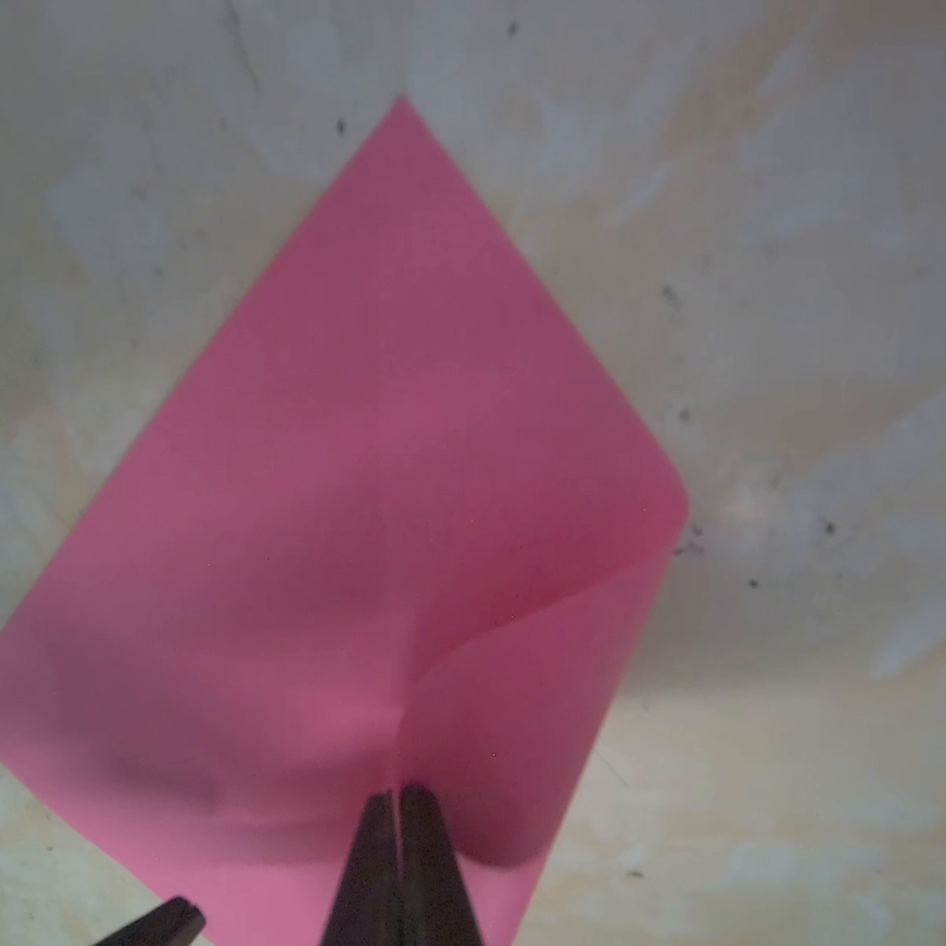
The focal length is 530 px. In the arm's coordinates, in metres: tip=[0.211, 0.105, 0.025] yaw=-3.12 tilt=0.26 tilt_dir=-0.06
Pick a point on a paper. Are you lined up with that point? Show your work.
Paper: pixel (339, 599)
Where the gripper would land: (414, 777)
Error right in the picture ≈ -0.016 m
Error up in the picture ≈ 0.029 m
Picture right, in the arm's axes = (cos(yaw), sin(yaw)) = (cos(-3.12), sin(-3.12)) = (-1.000, -0.022)
Picture up, in the arm's axes = (-sin(yaw), cos(yaw)) = (0.022, -1.000)
Move = error right × picture right + error up × picture up = -0.016 × (-1.000, -0.022) + 0.029 × (0.022, -1.000) = (0.017, -0.029) m
Goal = tip + move = (0.211, 0.105) + (0.017, -0.029) = (0.228, 0.076) m
Distance to move = √(0.017² + (-0.029)²) = 0.034 m
Lined up (within 0.02 m)? 0.034 ≥ 0.02, so no
